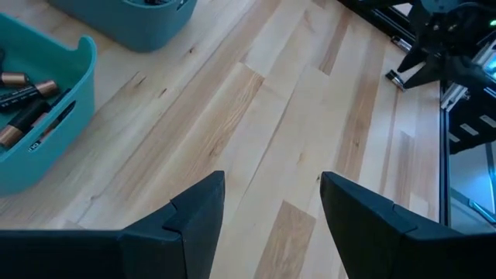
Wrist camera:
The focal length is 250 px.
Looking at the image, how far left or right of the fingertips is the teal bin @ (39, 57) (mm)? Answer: 210 mm to the left
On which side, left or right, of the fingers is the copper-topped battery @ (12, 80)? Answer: Left
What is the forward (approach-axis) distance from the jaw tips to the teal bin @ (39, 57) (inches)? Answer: Approx. 5.9 in
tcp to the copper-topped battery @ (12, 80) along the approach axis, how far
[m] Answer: Approx. 0.133 m
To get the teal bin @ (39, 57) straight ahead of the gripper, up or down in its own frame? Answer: Up
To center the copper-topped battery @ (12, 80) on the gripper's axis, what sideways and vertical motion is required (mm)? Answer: 225 mm to the left / 31 mm up
